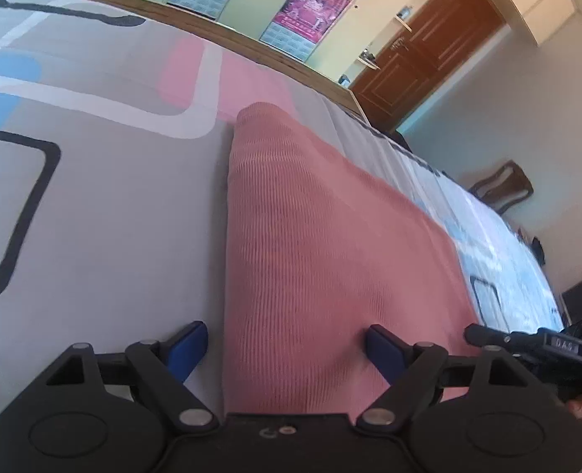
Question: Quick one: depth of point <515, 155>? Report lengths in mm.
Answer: Around 2069 mm.

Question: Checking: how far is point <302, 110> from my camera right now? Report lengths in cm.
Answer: Around 34.5 cm.

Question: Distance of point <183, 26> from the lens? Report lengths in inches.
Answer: Around 47.3 in.

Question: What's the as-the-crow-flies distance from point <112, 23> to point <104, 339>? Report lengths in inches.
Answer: Around 13.3 in.

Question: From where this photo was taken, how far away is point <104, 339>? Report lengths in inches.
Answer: Around 4.3 in.

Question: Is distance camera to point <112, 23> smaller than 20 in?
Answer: Yes.

